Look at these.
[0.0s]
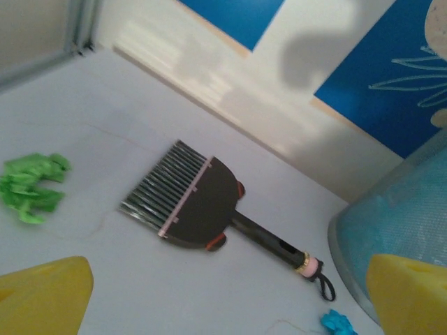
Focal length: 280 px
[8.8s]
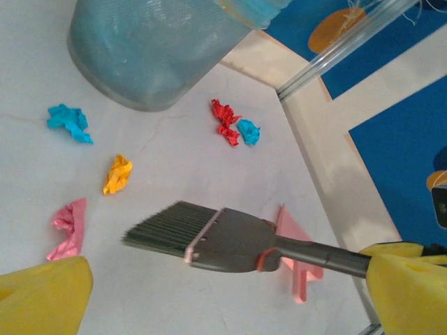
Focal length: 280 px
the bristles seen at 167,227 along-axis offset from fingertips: 120 mm
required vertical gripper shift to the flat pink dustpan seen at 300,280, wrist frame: down: 320 mm
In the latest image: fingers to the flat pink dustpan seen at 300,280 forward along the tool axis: 281 mm
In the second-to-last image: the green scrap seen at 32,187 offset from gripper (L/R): left: 178 mm
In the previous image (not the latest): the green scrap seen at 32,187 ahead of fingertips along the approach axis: 145 mm
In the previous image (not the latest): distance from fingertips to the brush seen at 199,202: 242 mm
